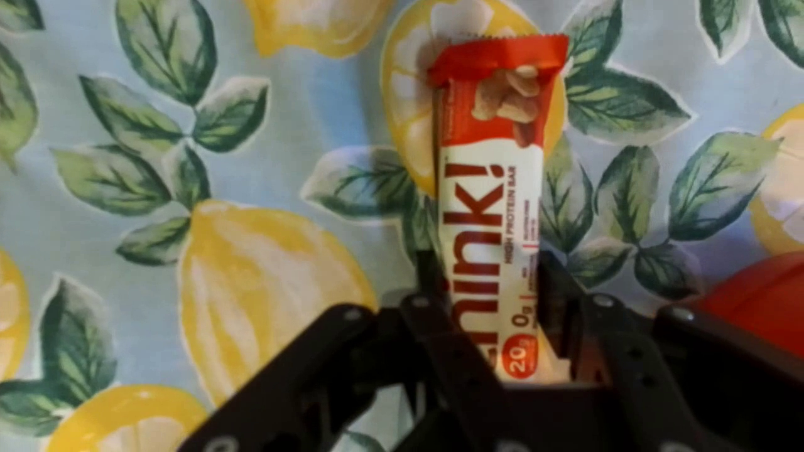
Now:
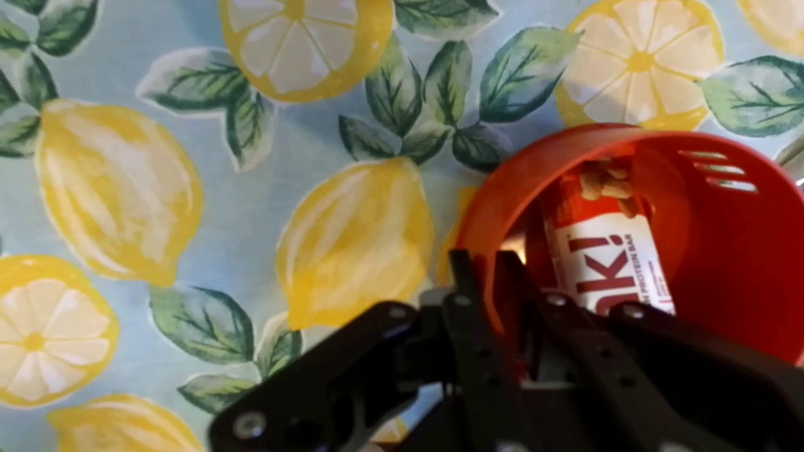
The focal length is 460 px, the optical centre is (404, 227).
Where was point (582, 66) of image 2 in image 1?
[783, 177]
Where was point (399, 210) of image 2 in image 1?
hidden
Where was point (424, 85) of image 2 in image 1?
[596, 194]
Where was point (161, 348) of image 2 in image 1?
out of view
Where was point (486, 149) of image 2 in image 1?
[674, 272]
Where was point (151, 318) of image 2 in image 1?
out of view
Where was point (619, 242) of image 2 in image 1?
out of view
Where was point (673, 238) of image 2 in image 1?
out of view
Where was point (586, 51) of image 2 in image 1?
[785, 161]
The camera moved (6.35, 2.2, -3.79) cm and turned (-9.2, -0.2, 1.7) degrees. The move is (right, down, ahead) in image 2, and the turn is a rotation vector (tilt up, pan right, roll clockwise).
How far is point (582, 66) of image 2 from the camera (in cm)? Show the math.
Same point in image 1: (783, 177)
Lens distortion: small
With the camera's turn undone = (783, 177) rotated by (9.2, 0.2, -1.7) degrees = (796, 88)
Disparity in x = 796 - 582 = 214 px
Pixels from centre = 796 - 404 = 392 px
Depth = (focal length · move right - pixels from centre · move ahead) / disparity = (460 · 6.35 - 392 · (-3.79)) / 214 = (2921 - (-1485.68)) / 214 = 4406.68 / 214 = 20.6 cm
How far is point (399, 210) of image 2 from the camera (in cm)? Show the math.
Same point in image 1: hidden, so can't triangulate
Depth ≈ 21.6 cm
